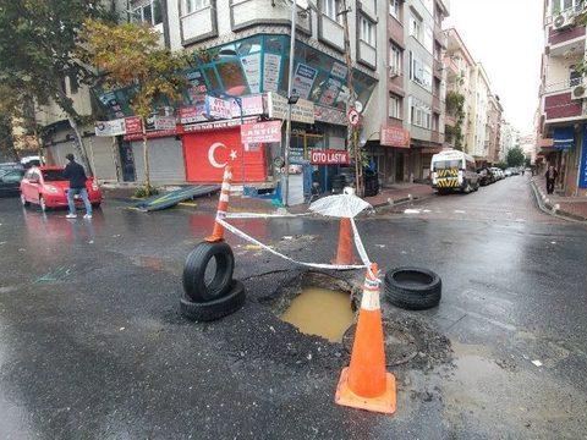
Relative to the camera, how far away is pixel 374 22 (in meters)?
20.1

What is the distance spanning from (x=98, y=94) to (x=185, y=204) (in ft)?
42.9

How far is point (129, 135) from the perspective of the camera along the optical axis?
20.9m

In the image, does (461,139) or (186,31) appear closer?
(186,31)

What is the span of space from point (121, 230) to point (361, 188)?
9.30 m

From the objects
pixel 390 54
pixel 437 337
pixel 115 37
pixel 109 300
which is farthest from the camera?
pixel 390 54

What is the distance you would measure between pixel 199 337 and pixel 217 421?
1.21m

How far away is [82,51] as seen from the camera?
17.2 metres

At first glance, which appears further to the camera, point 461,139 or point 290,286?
point 461,139

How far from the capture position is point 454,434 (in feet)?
7.12

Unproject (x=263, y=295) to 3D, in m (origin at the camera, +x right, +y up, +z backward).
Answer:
(-0.36, -0.95, -4.56)

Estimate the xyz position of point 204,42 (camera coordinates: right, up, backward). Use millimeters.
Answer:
(-3798, 7783, -15985)

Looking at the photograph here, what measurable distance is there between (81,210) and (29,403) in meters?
11.9

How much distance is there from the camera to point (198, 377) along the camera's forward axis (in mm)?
2958

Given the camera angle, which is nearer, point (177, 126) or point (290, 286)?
point (290, 286)

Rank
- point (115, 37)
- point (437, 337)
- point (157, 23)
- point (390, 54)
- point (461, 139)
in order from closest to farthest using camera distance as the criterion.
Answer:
point (437, 337) < point (115, 37) < point (157, 23) < point (390, 54) < point (461, 139)

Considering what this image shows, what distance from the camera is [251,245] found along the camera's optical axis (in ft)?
24.0

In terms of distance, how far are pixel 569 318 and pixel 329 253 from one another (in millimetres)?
3836

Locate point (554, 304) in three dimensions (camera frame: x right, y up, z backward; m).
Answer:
(3.18, -1.03, -4.00)

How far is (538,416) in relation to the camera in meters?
2.27

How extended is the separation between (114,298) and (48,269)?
89.5 inches

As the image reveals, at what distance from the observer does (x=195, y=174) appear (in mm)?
18903

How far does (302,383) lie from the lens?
2.79 m
